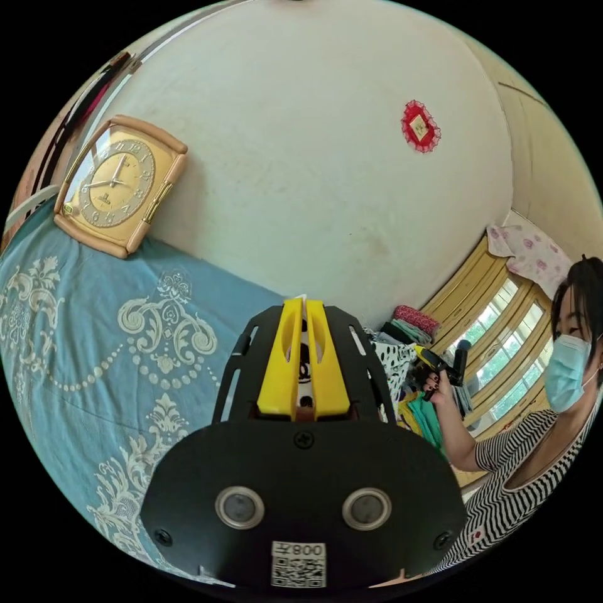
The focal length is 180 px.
(1) What's the distance to the spot at pixel (346, 166) from the camera position in cm?
Solution: 62.5 cm.
(2) What's the distance to the spot at pixel (245, 253) from the camera position in cm?
Solution: 75.5 cm.
(3) What's the distance to the spot at pixel (384, 217) from the camera position in cm?
Solution: 87.4 cm.
(4) What's the distance to the spot at pixel (374, 311) from the camera position in cm?
Solution: 153.6 cm.
(5) What's the distance to the spot at pixel (357, 226) from the camera position in cm?
Solution: 86.4 cm.
(6) What's the distance to the spot at pixel (397, 435) from the camera position in cm?
Solution: 4.6 cm.
(7) How far does the camera sit from the spot at pixel (304, 237) in cm?
Solution: 81.4 cm.
(8) Distance of the spot at pixel (346, 166) relative to the spot at pixel (397, 435) in cm?
Solution: 89.6 cm.
